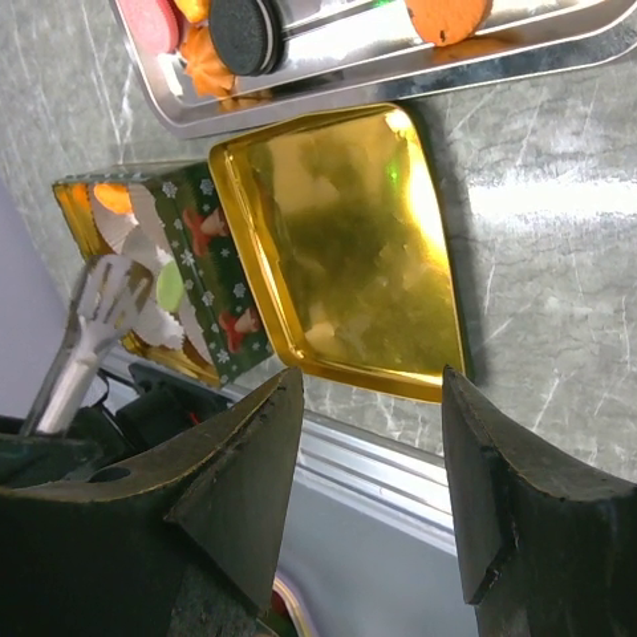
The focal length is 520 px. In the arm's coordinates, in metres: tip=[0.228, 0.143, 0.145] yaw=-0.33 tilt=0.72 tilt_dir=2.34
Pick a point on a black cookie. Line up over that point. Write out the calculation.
Black cookie: pixel (247, 36)
Spot straight below the gripper: (562, 229)
Offset right in the image ≈ -0.181 m
Offset up in the image ≈ 0.073 m
Image right, in the arm's axes = (cos(yaw), sin(yaw)) = (cos(-0.33), sin(-0.33)) = (0.946, -0.324)
Image up, in the arm's axes = (-sin(yaw), cos(yaw)) = (0.324, 0.946)
Move = offset right · image right + offset up · image up = -0.181 · (0.946, -0.324) + 0.073 · (0.324, 0.946) = (-0.148, 0.128) m
New position = tip + move = (0.228, 0.143) + (-0.148, 0.128) = (0.080, 0.271) m
Length of the move = √((-0.148)² + 0.128²) = 0.196 m
Lined up before the move (within 0.02 m)? 0.196 ≥ 0.02, so no
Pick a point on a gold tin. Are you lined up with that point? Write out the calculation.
Gold tin: pixel (329, 198)
Spot straight below the gripper: (562, 229)
Offset right in the image ≈ -0.144 m
Offset up in the image ≈ -0.015 m, after correcting for the viewing angle (in raw pixels, the point is above the landing spot)
Image right, in the arm's axes = (cos(yaw), sin(yaw)) = (cos(-0.33), sin(-0.33)) = (0.946, -0.324)
Image up, in the arm's axes = (-sin(yaw), cos(yaw)) = (0.324, 0.946)
Move = offset right · image right + offset up · image up = -0.144 · (0.946, -0.324) + (-0.015) · (0.324, 0.946) = (-0.141, 0.032) m
New position = tip + move = (0.228, 0.143) + (-0.141, 0.032) = (0.087, 0.175) m
Length of the move = √((-0.141)² + 0.032²) = 0.145 m
Lined up (within 0.02 m)? 0.145 ≥ 0.02, so no
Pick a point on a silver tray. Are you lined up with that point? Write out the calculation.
Silver tray: pixel (356, 52)
Spot straight below the gripper: (562, 229)
Offset right in the image ≈ -0.117 m
Offset up in the image ≈ 0.067 m
Image right, in the arm's axes = (cos(yaw), sin(yaw)) = (cos(-0.33), sin(-0.33)) = (0.946, -0.324)
Image up, in the arm's axes = (-sin(yaw), cos(yaw)) = (0.324, 0.946)
Move = offset right · image right + offset up · image up = -0.117 · (0.946, -0.324) + 0.067 · (0.324, 0.946) = (-0.089, 0.101) m
New position = tip + move = (0.228, 0.143) + (-0.089, 0.101) = (0.139, 0.244) m
Length of the move = √((-0.089)² + 0.101²) = 0.135 m
Lined up (within 0.02 m)? 0.135 ≥ 0.02, so no
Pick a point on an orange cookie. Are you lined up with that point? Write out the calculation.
Orange cookie: pixel (445, 23)
Spot straight below the gripper: (562, 229)
Offset right in the image ≈ -0.062 m
Offset up in the image ≈ 0.081 m
Image right, in the arm's axes = (cos(yaw), sin(yaw)) = (cos(-0.33), sin(-0.33)) = (0.946, -0.324)
Image up, in the arm's axes = (-sin(yaw), cos(yaw)) = (0.324, 0.946)
Move = offset right · image right + offset up · image up = -0.062 · (0.946, -0.324) + 0.081 · (0.324, 0.946) = (-0.032, 0.097) m
New position = tip + move = (0.228, 0.143) + (-0.032, 0.097) = (0.196, 0.240) m
Length of the move = √((-0.032)² + 0.097²) = 0.102 m
Lined up (within 0.02 m)? 0.102 ≥ 0.02, so no
